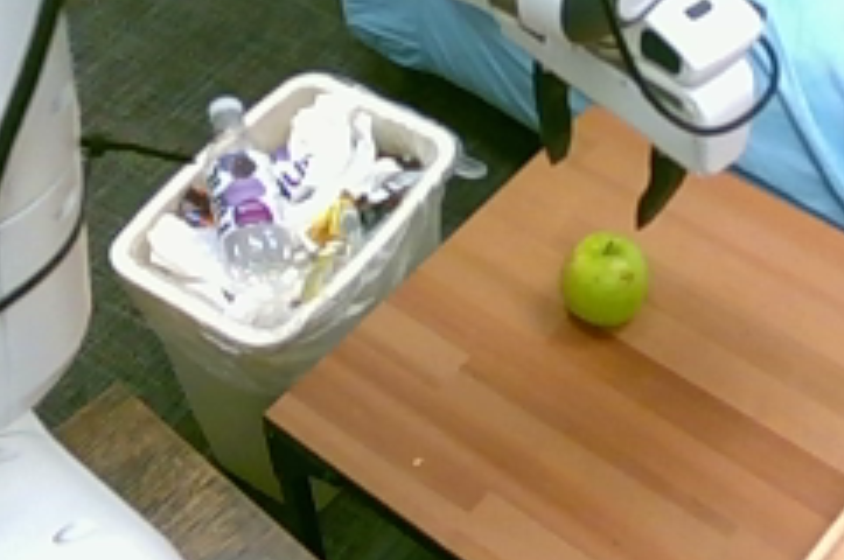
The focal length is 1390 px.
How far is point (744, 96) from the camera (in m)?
0.858
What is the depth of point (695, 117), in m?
0.861
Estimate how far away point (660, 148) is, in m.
0.922
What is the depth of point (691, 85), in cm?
84.0
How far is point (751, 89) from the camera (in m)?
0.861
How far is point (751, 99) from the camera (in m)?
0.865
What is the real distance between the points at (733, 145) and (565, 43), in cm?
13.8
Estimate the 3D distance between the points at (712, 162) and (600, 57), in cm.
10.4
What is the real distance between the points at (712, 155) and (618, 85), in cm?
8.4
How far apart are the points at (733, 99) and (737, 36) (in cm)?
4.1
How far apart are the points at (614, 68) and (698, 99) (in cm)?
8.2
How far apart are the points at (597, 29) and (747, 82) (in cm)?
15.1
